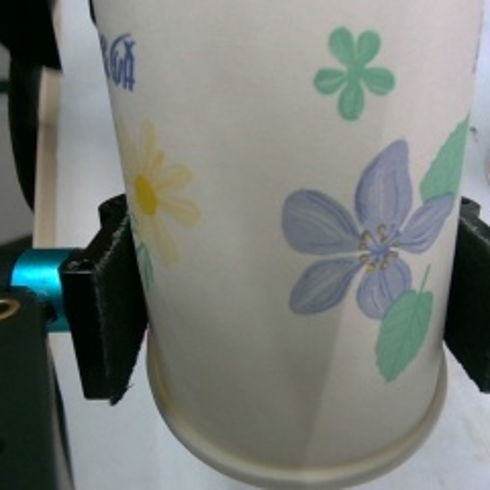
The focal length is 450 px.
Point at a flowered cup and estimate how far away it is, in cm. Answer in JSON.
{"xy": [292, 103], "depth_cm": 5.7}
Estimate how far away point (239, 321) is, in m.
0.072
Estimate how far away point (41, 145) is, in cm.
27.7
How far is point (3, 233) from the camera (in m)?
1.061
